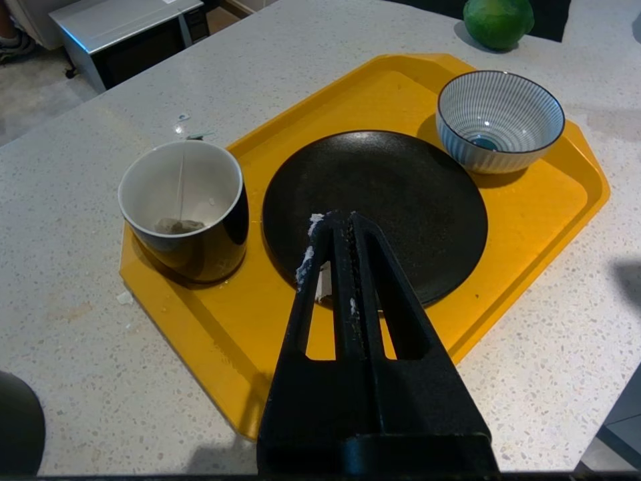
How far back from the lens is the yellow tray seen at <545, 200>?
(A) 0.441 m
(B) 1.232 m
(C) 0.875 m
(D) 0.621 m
A
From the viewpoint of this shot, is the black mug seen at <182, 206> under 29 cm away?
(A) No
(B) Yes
A
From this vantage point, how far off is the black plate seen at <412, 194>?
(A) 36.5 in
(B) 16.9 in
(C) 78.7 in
B
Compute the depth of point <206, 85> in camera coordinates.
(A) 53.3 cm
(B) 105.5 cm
A
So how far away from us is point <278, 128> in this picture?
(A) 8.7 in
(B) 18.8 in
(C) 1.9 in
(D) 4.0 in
B
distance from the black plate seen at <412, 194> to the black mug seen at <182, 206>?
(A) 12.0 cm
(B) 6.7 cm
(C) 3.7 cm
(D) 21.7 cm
D
